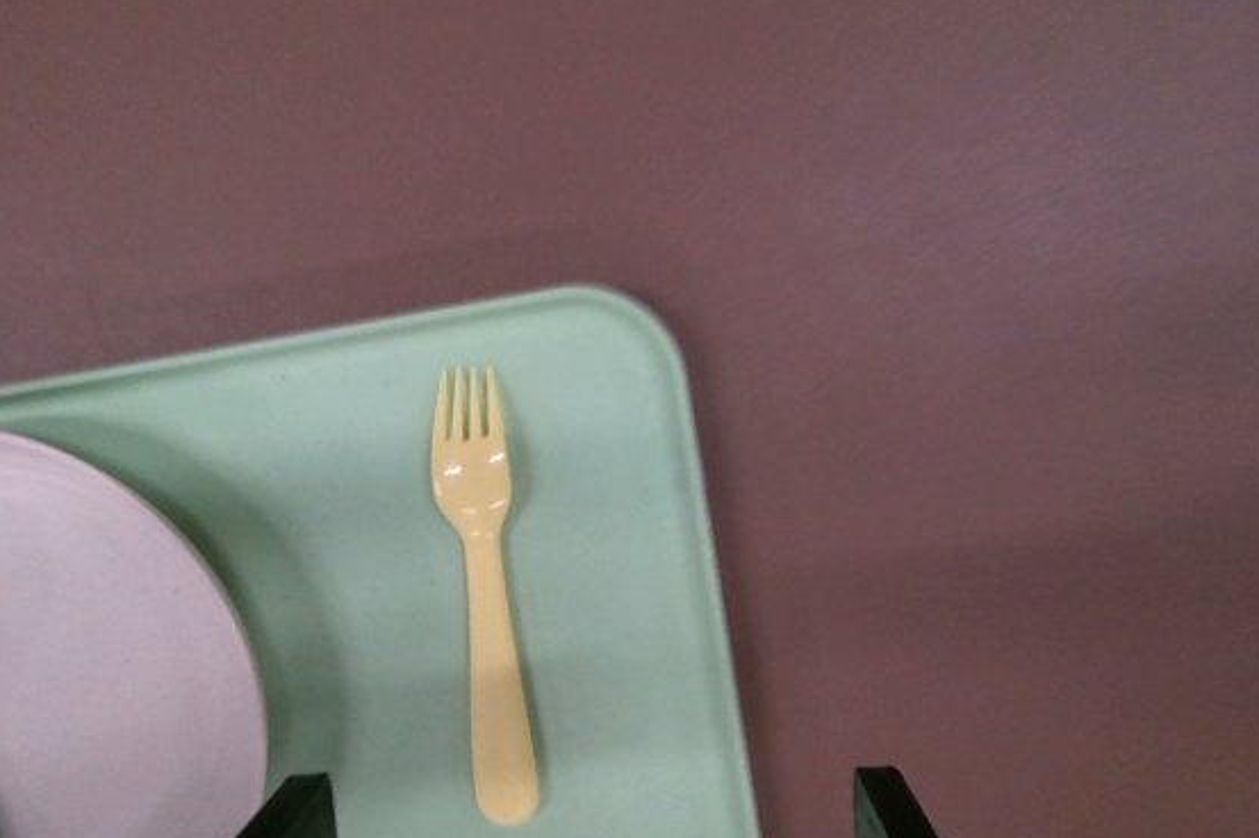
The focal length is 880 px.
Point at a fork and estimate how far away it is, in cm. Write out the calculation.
Location: (490, 597)
Opposite edges: (459, 367), (510, 824)
Size in pixels = √((510 − 459)² + (824 − 367)²) = 460 px
Real size ≈ 15.5 cm
Distance = focal length × real size / size in pixels = 880 × 15.5 / 460 = 29.7 cm
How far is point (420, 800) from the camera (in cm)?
30.1
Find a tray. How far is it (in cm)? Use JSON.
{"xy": [627, 597], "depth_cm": 28.8}
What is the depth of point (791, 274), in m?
0.275
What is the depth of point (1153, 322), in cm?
27.5
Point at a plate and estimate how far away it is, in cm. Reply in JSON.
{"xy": [83, 666], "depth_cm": 29.0}
